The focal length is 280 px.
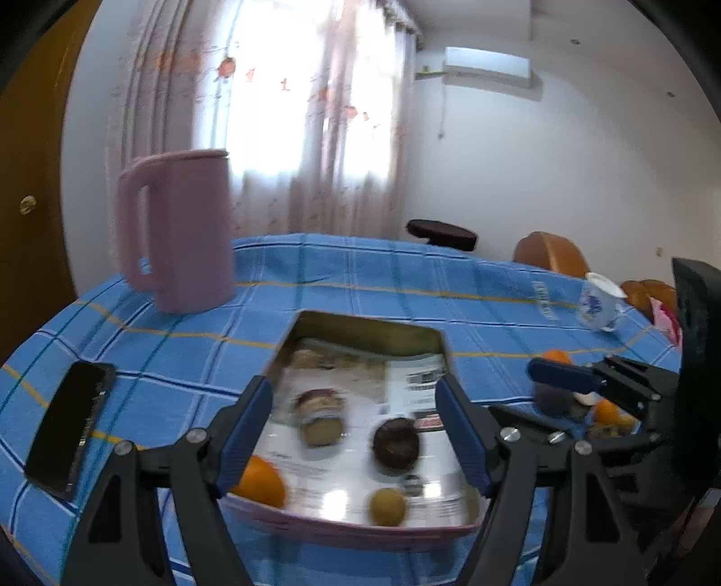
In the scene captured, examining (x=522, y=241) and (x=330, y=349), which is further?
(x=522, y=241)

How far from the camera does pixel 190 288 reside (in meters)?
0.317

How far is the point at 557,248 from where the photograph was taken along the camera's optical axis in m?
1.224

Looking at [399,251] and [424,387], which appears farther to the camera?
[399,251]

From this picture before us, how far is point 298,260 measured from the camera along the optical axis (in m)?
0.446

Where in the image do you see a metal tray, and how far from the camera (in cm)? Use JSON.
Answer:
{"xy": [361, 322], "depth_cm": 27.5}

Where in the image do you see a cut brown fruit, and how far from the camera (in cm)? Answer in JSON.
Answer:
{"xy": [324, 432], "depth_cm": 18.0}

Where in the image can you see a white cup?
(600, 302)

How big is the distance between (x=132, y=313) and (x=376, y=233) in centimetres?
210.7

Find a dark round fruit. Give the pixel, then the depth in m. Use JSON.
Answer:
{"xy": [396, 440], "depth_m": 0.172}

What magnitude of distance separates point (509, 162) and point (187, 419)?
9.049 feet

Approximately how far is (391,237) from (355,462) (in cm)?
245.9

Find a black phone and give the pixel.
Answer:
[68,432]

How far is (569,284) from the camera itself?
48.7cm

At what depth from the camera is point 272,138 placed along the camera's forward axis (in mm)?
1058

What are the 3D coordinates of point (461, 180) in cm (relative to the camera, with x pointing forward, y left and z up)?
(224.6, -101.8, 120.0)

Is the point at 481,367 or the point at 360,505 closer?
the point at 360,505

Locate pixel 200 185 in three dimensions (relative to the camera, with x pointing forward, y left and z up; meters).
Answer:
(0.276, 0.186, 0.151)

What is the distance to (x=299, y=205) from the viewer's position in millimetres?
1381

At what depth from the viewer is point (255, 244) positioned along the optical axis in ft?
1.499

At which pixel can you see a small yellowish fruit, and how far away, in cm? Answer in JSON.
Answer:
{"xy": [388, 507], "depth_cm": 12.9}

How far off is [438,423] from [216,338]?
244 millimetres

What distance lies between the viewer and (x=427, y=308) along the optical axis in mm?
407
